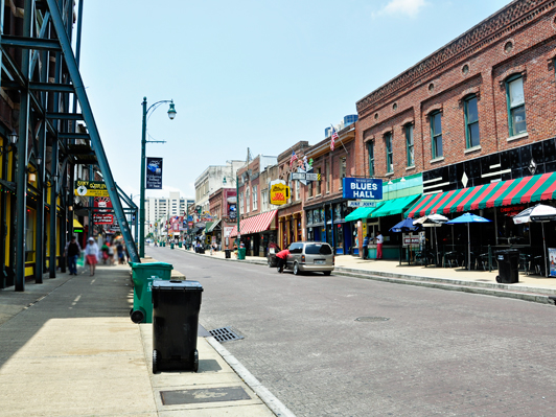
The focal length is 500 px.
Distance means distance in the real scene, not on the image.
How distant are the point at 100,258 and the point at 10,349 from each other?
9.72 feet

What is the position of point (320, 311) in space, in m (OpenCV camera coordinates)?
(0.95, 2.33, 11.24)

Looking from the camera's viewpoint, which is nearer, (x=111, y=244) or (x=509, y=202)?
(x=111, y=244)

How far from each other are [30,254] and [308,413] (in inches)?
632

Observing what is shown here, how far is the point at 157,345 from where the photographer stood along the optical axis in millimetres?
5958

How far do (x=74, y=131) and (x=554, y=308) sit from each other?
18268 millimetres

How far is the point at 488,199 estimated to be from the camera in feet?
66.5

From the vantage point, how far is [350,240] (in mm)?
34334

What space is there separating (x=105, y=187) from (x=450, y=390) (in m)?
8.88

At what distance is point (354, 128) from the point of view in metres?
33.2

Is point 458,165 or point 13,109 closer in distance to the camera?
point 13,109

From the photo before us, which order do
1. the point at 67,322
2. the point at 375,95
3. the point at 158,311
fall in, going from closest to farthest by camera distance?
the point at 158,311 → the point at 67,322 → the point at 375,95

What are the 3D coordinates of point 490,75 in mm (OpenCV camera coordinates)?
(9316, -5812, 21797)

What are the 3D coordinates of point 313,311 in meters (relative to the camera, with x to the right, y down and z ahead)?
(0.79, 2.34, 11.27)

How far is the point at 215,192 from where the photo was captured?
7821 centimetres

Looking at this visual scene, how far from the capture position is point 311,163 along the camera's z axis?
123ft

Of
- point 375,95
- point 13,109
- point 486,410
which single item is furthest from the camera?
point 375,95

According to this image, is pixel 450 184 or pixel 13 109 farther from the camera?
pixel 450 184

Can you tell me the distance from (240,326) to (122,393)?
480cm

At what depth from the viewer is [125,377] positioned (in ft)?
18.8

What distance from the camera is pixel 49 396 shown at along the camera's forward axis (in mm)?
4984

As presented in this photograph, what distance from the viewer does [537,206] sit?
16459mm

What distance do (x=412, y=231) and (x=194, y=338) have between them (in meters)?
21.2
